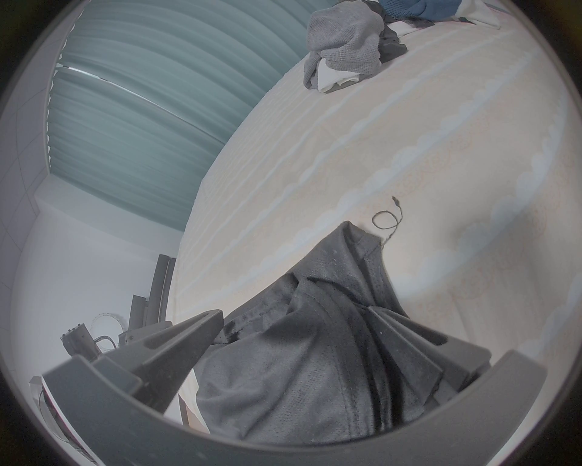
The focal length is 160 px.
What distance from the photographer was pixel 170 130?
1066mm

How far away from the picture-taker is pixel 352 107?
16.3cm

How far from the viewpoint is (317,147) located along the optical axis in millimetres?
187

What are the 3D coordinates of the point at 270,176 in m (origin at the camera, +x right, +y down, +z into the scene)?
(-0.034, -0.095, 0.251)

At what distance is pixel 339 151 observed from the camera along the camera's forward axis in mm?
156

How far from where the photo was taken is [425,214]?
82 millimetres

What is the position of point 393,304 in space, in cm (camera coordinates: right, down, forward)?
(6.1, 4.2, 7.9)

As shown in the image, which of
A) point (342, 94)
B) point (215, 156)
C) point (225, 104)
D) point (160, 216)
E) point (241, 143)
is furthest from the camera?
point (160, 216)

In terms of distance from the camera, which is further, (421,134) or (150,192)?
(150,192)

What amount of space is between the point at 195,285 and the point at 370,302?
1.401ft

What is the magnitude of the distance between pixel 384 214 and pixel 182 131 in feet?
5.747

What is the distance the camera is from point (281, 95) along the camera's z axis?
1.543 ft

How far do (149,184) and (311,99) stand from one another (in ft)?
7.060

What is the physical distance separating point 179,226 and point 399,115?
2750 millimetres

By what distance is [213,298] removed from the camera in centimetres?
26.0

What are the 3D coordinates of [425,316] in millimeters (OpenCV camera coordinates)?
(76, 47, 65)

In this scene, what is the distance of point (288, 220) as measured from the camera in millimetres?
178

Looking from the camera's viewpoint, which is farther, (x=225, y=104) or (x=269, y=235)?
(x=225, y=104)

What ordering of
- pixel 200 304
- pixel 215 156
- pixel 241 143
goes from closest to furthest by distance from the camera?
1. pixel 200 304
2. pixel 241 143
3. pixel 215 156

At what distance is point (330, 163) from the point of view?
0.159m

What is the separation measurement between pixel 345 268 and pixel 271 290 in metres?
0.074

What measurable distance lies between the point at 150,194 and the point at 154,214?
0.388 m

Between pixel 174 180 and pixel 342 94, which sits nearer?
pixel 342 94
